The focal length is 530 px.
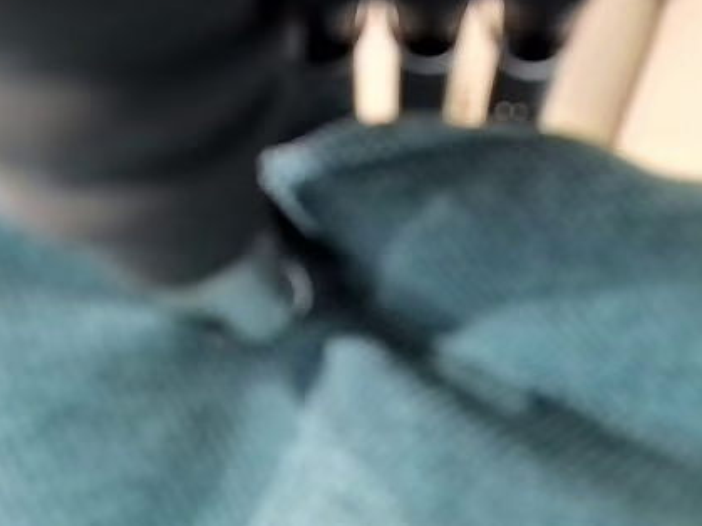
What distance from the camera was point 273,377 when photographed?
0.090m

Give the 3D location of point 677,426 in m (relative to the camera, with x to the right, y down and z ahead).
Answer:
(0.047, 0.023, 0.073)

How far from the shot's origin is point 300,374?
9.0cm

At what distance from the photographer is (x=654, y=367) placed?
74 mm

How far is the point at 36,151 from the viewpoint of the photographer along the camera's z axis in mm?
58

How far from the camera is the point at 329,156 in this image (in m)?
0.089

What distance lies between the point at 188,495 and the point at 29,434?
0.026m

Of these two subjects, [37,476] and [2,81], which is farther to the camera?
[37,476]

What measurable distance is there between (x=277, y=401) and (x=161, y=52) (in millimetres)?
57

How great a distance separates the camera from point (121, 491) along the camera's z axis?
0.274 feet

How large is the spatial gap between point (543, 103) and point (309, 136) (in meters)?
0.051

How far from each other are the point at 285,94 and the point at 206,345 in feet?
0.148

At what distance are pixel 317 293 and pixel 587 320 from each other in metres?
0.043

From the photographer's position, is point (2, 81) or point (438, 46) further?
point (438, 46)

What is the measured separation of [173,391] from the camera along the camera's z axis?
88 mm

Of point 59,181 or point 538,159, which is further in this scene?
point 538,159

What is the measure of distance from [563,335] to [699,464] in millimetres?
26

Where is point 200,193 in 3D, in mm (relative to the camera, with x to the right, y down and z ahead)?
(-19, -9, 68)

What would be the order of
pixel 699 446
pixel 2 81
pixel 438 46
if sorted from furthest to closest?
pixel 438 46, pixel 699 446, pixel 2 81

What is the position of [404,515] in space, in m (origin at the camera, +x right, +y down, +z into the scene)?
(0.008, 0.036, 0.077)

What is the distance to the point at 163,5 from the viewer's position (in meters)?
0.050

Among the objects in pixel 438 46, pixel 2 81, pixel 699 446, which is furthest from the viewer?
pixel 438 46

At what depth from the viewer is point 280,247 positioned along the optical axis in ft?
0.285
